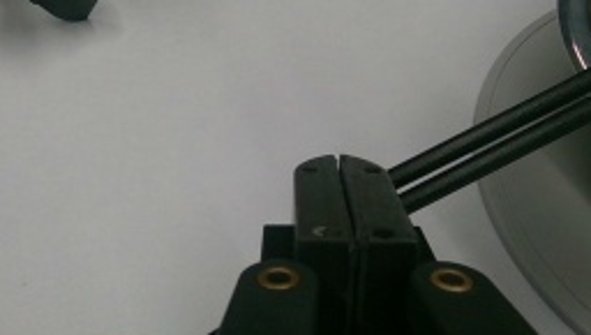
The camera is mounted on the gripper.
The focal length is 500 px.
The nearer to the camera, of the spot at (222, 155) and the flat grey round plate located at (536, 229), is the flat grey round plate located at (536, 229).
